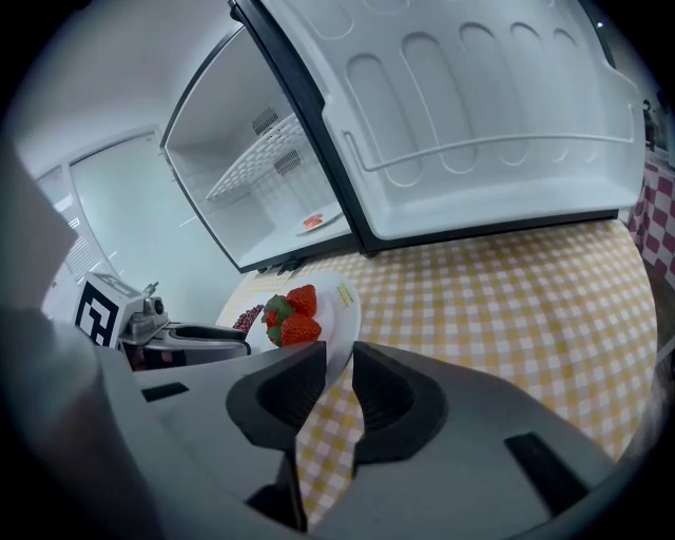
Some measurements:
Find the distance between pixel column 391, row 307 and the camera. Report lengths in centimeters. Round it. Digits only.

17

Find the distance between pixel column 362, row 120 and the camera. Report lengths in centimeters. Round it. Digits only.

12

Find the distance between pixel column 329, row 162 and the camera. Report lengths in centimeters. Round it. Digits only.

16

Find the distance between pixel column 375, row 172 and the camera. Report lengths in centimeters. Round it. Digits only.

15

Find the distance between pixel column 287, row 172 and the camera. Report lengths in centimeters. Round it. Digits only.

43

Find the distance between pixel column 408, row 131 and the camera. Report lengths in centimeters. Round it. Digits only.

12

